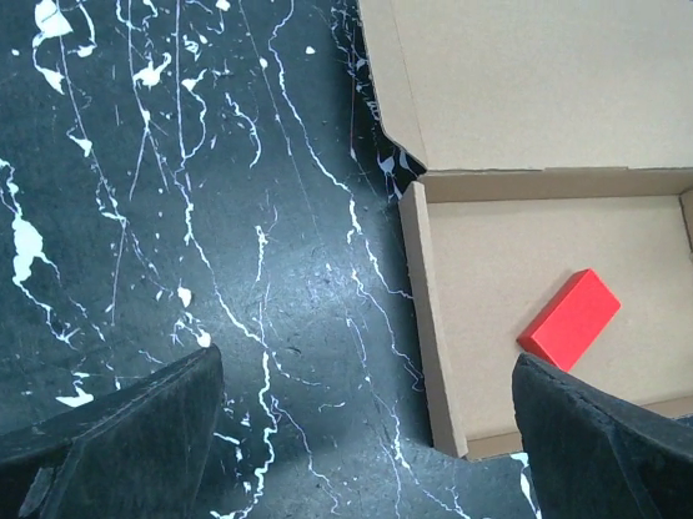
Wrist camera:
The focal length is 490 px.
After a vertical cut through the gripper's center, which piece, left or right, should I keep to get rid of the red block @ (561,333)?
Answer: Left
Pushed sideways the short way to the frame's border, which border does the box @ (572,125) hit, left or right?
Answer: Right
